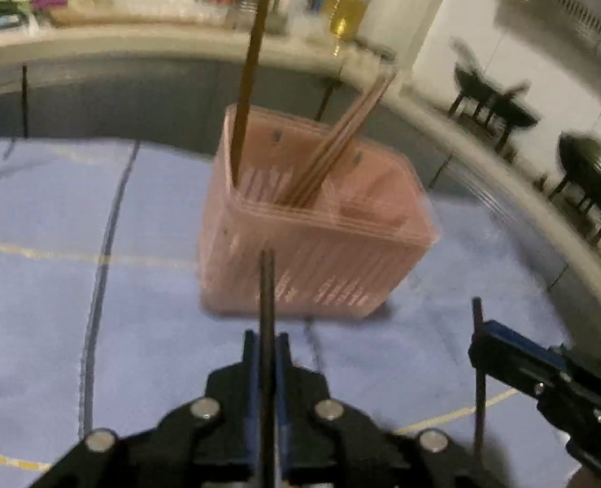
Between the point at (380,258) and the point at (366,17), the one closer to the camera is the point at (380,258).
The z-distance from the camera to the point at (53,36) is 32.4cm.
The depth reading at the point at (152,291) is 22.5cm.
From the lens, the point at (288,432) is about 6.9cm away.
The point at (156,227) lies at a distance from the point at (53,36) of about 38.3cm.
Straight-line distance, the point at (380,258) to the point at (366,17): 125.9cm.
